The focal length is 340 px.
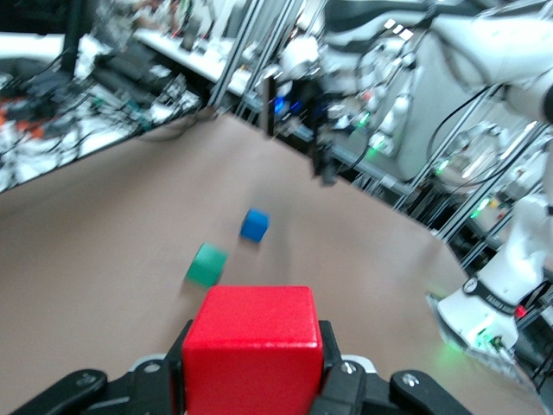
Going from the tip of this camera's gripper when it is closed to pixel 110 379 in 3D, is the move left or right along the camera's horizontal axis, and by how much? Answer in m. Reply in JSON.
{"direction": "left", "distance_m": 0.186}

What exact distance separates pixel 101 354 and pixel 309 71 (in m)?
0.50

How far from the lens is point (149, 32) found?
2163 mm

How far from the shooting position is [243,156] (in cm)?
113.5

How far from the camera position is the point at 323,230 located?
98.2 cm

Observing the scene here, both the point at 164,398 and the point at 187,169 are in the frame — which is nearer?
the point at 164,398

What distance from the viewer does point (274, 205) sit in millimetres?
957

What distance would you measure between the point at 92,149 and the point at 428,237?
1272 mm

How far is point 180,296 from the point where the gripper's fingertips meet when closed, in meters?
0.41

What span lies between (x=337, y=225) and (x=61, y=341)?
0.80 metres

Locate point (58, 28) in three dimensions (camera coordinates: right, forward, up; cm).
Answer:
(-56.8, 85.3, 47.1)

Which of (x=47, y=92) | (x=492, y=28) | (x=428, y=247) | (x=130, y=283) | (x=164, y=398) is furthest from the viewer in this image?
(x=428, y=247)

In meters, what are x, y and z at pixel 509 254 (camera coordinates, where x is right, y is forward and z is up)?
(0.584, 0.843, -0.110)

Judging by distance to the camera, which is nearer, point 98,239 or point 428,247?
point 98,239

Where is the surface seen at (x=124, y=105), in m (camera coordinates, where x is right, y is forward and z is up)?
(-0.443, 0.954, 0.305)

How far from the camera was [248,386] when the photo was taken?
0.12m

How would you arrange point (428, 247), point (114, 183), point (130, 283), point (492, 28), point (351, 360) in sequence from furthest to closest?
point (428, 247) → point (114, 183) → point (492, 28) → point (130, 283) → point (351, 360)

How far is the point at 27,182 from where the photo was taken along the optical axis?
1.860 feet

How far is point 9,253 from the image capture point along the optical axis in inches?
17.69

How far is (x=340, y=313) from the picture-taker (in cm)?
70.2

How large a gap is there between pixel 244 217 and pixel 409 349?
475mm

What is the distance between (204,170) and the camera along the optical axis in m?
0.92

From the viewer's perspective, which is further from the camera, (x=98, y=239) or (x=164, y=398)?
(x=98, y=239)

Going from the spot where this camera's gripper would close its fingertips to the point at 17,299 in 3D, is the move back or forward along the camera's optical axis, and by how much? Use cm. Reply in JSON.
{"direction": "forward", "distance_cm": 24.3}

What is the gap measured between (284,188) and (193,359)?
976 millimetres

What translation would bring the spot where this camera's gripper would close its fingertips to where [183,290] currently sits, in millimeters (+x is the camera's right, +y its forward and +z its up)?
(-146, 381, -67)

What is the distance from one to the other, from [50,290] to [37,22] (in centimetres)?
72.8
